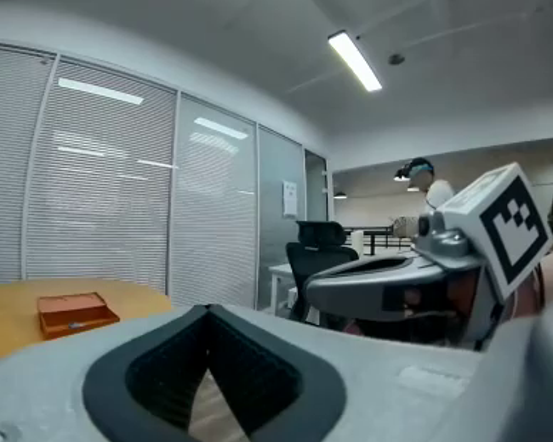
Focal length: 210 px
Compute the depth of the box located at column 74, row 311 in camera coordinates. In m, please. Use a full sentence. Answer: Relative to the camera, the box located at column 74, row 311 sits at a depth of 0.507 meters.
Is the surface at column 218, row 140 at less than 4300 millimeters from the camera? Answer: Yes.
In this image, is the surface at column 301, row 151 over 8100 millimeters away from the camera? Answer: No.
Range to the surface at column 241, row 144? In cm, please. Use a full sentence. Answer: Seen from the camera, the surface at column 241, row 144 lies at a depth of 234.4 centimeters.
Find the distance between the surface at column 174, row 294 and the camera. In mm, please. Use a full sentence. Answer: In this image, the depth of the surface at column 174, row 294 is roughly 1686 millimeters.
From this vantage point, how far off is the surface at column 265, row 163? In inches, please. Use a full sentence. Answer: The surface at column 265, row 163 sits 105.4 inches from the camera.
